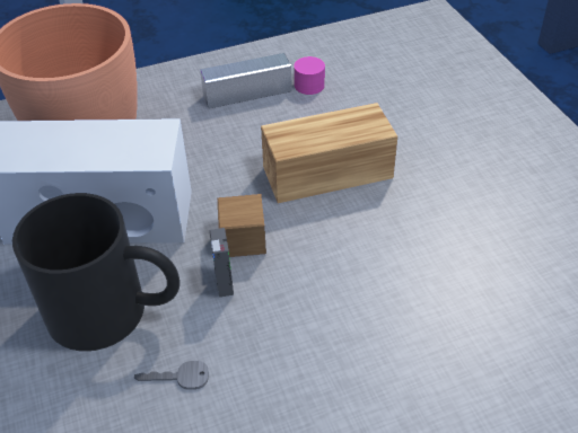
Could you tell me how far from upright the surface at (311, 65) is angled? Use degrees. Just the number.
90

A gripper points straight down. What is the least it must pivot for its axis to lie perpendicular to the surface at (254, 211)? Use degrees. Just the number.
0

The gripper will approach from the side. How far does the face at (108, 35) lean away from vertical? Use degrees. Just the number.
2

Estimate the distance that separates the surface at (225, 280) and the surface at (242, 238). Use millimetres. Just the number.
44

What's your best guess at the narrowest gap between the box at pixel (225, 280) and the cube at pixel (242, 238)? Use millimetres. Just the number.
15

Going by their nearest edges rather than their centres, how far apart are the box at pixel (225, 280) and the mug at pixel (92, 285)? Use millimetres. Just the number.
31

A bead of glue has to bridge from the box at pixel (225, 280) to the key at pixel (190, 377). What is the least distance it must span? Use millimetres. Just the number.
63

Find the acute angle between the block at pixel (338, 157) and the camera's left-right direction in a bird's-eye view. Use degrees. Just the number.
16

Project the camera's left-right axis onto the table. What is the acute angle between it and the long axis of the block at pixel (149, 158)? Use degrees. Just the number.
0

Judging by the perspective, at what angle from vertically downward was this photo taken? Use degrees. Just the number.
44

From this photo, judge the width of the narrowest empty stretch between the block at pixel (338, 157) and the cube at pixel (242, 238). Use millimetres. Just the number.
27

